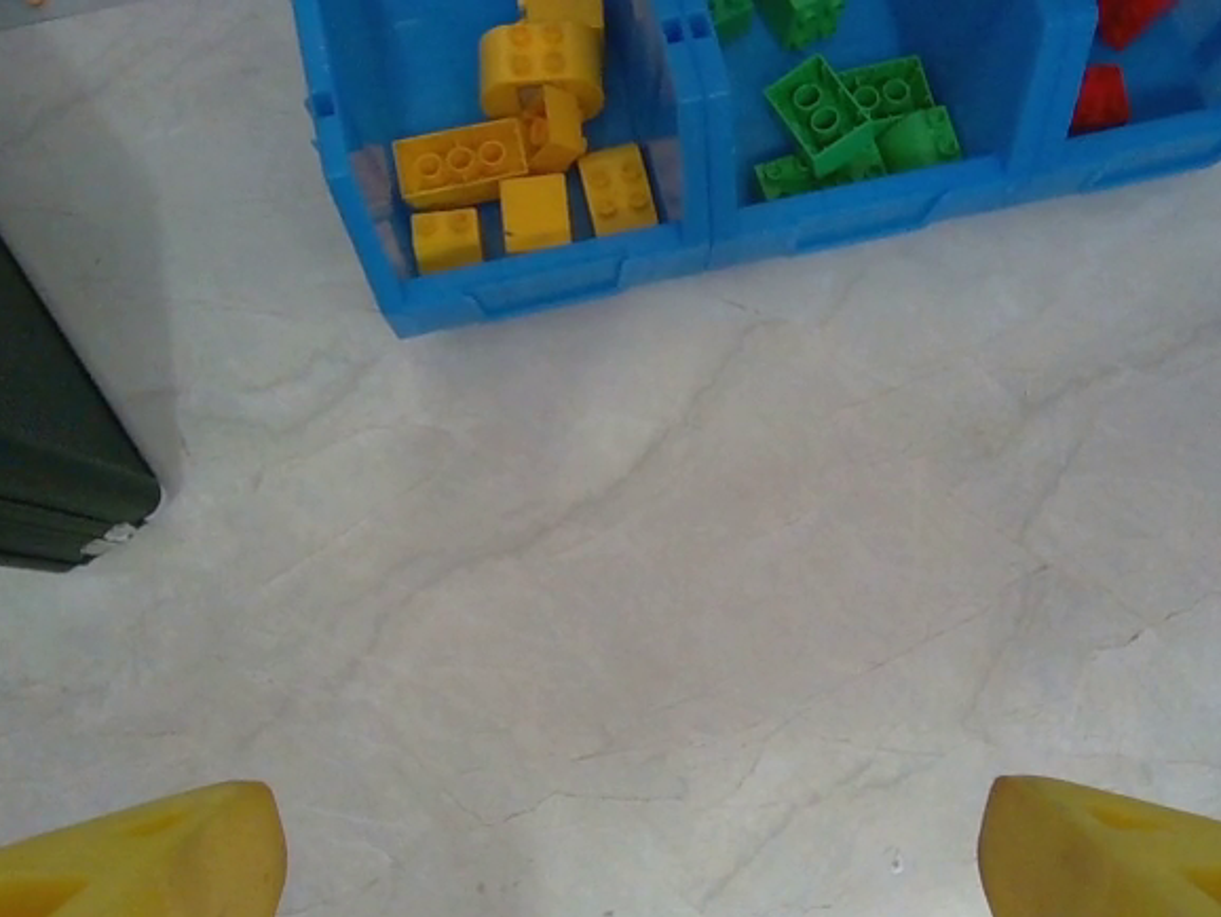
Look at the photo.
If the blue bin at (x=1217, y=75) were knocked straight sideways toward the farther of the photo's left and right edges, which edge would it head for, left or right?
Left
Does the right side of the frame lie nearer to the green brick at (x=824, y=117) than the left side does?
Yes
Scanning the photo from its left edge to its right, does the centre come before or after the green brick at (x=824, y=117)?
Before
